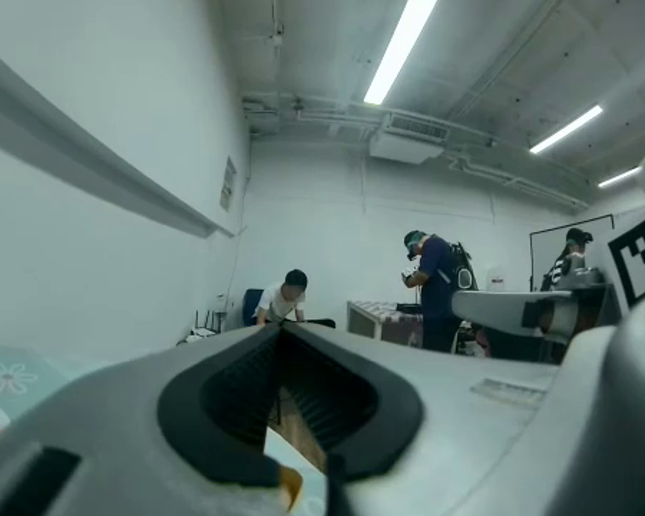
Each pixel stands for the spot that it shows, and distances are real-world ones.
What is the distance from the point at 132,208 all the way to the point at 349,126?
267.9 centimetres

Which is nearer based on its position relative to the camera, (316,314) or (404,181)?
(316,314)

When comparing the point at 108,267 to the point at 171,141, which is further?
the point at 171,141

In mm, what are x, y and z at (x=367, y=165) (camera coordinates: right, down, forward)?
(693, -1312, 2998)

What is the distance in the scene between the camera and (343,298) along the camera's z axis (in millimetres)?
2830

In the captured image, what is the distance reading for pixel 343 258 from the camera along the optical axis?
9.372 ft

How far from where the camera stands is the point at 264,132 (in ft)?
8.505

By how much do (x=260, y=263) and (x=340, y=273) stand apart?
3.370 ft

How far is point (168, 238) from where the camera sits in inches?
48.99

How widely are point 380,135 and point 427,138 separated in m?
0.618

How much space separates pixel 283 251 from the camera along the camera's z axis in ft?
8.861

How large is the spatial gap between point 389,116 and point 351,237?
1560 millimetres

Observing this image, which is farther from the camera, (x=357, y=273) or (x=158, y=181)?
(x=357, y=273)

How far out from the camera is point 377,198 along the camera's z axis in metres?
2.999

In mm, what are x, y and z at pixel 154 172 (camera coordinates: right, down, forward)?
(-807, -402, 788)

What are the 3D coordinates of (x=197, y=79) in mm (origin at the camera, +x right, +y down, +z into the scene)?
(-761, -1151, 943)

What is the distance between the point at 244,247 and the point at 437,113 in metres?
3.142

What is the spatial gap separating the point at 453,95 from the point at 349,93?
131.9 centimetres

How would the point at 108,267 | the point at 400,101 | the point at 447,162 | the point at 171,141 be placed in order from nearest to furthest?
1. the point at 108,267
2. the point at 171,141
3. the point at 400,101
4. the point at 447,162

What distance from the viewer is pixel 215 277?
220.9 centimetres

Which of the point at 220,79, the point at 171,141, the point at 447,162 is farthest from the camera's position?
the point at 447,162

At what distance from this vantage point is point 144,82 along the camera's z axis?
52.8cm

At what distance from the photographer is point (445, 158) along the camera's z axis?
333.0 cm
